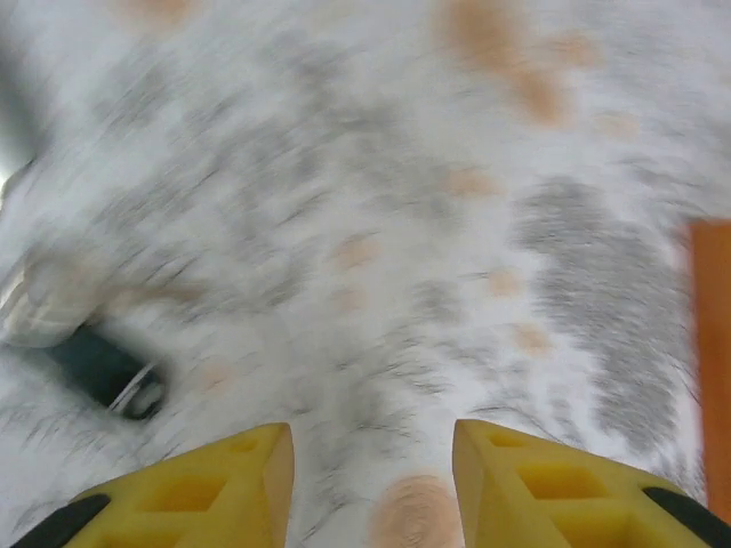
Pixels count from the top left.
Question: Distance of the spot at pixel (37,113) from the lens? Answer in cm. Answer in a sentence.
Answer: From where the picture was taken, the spot at pixel (37,113) is about 14 cm away.

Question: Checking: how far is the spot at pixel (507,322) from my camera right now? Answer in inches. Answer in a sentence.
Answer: From where the picture was taken, the spot at pixel (507,322) is about 8 in away.

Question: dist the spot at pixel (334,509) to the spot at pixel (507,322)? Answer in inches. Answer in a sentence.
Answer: Measured point to point, the spot at pixel (334,509) and the spot at pixel (507,322) are 4 in apart.

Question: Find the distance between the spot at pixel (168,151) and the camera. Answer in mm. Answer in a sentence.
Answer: The distance between the lens and the spot at pixel (168,151) is 152 mm.

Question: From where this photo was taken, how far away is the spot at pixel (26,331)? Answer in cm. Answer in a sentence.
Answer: The spot at pixel (26,331) lies at roughly 13 cm from the camera.

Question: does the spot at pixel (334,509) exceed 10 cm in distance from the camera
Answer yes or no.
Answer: Yes

